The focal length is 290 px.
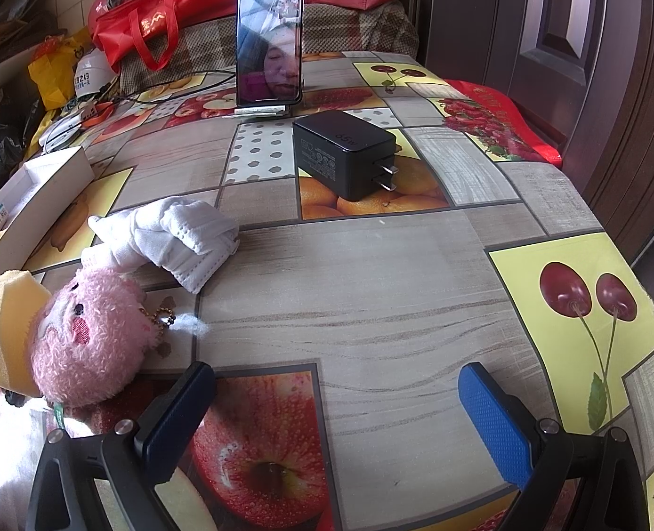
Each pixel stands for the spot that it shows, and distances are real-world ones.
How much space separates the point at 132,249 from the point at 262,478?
113mm

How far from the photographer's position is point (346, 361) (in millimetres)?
112

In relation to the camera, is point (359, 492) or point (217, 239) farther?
point (217, 239)

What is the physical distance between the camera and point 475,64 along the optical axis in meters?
0.528

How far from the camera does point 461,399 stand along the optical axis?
0.097m

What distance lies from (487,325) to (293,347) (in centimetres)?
8.9

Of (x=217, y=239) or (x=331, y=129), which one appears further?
(x=331, y=129)

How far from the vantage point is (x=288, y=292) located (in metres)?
0.135

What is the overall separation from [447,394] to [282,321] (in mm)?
77

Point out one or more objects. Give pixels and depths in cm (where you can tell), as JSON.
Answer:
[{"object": "glove", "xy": [171, 240], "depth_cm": 11.8}, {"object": "sponge", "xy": [1, 320]}, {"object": "pink plush", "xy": [86, 334]}]

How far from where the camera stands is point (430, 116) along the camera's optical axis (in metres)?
0.258

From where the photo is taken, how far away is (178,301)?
13.3cm

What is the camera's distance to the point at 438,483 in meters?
0.078

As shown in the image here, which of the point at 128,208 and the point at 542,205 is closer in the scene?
the point at 542,205

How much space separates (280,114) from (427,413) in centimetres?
27.5

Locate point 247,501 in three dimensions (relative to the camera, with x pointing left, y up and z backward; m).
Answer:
(0.030, -0.085, -0.076)

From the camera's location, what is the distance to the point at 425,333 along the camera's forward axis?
0.119 meters

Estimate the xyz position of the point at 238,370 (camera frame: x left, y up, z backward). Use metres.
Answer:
(0.037, -0.043, -0.111)
